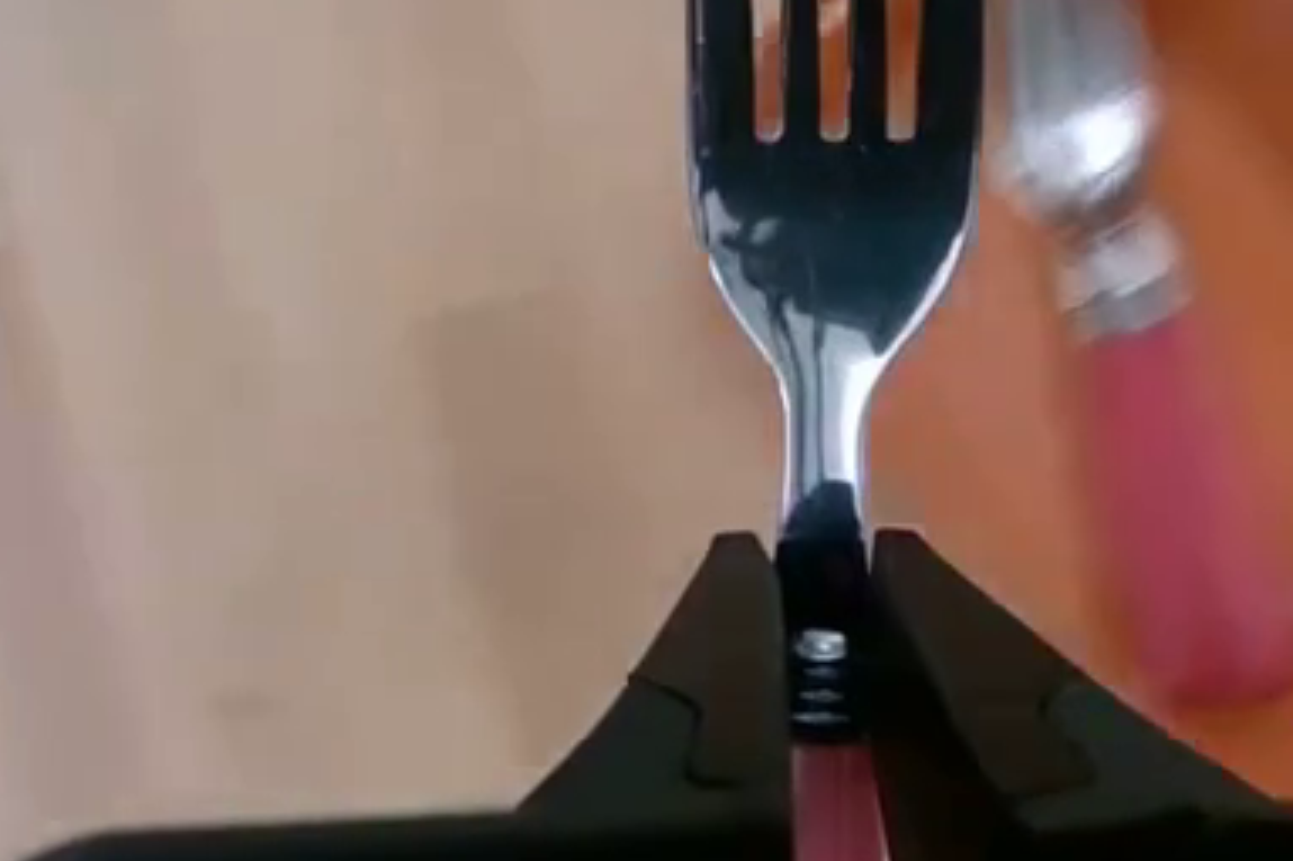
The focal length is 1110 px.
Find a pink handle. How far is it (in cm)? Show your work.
Position in the image: (1223, 646)
Edge pixels: (1106, 541), (1244, 495)
Apparent span = √((1244 - 1106)² + (541 - 495)²) = 145 px
Physical span ≈ 3.5 cm
Distance = focal length × physical span / apparent span = 1110 × 3.5 / 145 = 26.8 cm
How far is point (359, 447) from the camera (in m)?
0.278
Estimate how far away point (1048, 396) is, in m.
0.281
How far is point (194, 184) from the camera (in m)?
0.276
